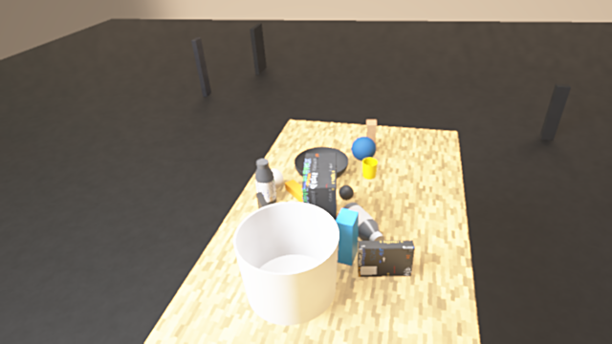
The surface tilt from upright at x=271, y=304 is 3 degrees.
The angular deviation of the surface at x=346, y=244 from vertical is 0 degrees.
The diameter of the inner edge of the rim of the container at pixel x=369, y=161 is 3.9 centimetres.
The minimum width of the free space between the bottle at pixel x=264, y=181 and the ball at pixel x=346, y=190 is 16.1 centimetres.
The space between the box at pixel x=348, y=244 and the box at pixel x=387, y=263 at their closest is 1.3 centimetres.
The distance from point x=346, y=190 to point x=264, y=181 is 20.8 centimetres.
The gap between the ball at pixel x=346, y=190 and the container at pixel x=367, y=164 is 8.4 centimetres.
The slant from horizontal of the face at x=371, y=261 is 90 degrees.
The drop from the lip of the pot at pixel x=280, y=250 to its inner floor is 14.0 centimetres.
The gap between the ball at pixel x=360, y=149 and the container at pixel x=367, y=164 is 3.2 centimetres.
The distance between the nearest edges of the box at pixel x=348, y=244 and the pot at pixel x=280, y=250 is 1.7 centimetres.
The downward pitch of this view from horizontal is 34 degrees.
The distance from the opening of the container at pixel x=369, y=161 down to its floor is 4.0 centimetres.
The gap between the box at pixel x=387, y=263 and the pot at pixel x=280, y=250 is 4.5 centimetres.
